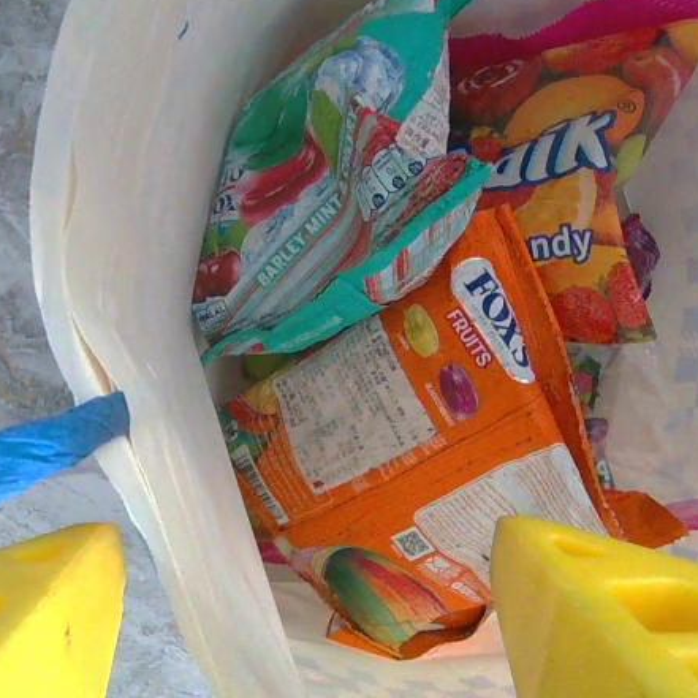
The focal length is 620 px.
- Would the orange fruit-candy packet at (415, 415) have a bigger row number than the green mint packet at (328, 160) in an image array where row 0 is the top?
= yes
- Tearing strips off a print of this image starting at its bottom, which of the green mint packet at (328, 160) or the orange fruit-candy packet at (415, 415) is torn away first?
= the orange fruit-candy packet
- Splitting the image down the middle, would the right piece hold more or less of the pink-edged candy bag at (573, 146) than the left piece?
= more
